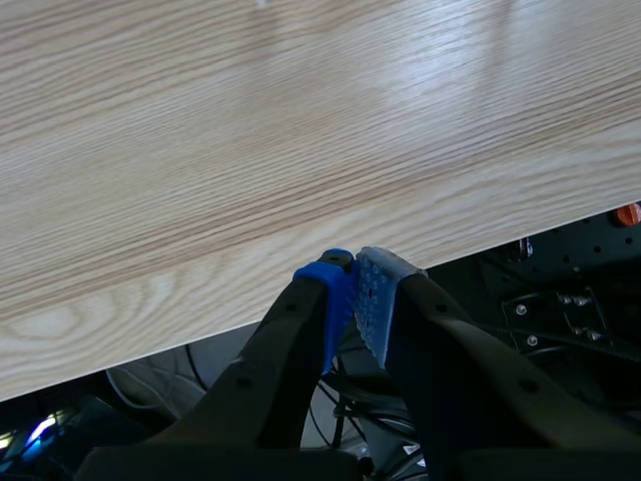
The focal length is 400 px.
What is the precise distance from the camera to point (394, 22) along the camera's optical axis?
18.7 centimetres

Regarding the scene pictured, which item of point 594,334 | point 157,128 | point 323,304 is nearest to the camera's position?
point 323,304

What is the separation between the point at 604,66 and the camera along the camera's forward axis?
175mm

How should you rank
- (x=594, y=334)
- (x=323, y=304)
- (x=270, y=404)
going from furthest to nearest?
(x=594, y=334) > (x=323, y=304) > (x=270, y=404)

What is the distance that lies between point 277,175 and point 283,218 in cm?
2.1

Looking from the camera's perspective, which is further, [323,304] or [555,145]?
[555,145]

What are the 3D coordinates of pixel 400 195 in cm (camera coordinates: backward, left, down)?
(-17.9, -3.5, -2.4)

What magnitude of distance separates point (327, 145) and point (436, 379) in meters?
0.131

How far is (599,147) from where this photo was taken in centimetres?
17.2

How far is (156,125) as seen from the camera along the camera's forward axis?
0.194 meters

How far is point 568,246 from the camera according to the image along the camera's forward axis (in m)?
0.379

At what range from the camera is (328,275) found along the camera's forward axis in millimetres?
100

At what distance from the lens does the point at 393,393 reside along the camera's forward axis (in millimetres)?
374

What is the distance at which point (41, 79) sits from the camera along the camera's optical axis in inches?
7.95

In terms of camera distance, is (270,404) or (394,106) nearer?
(270,404)

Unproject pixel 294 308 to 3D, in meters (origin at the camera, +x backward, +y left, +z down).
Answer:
(-0.088, 0.006, 0.013)

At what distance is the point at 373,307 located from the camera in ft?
0.333

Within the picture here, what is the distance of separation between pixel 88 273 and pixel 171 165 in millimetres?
66

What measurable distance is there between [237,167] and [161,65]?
0.222ft

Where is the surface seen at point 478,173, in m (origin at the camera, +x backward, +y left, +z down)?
(-0.176, -0.069, -0.033)

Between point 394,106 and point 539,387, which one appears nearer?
point 539,387

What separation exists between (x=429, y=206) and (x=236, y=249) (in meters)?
0.090
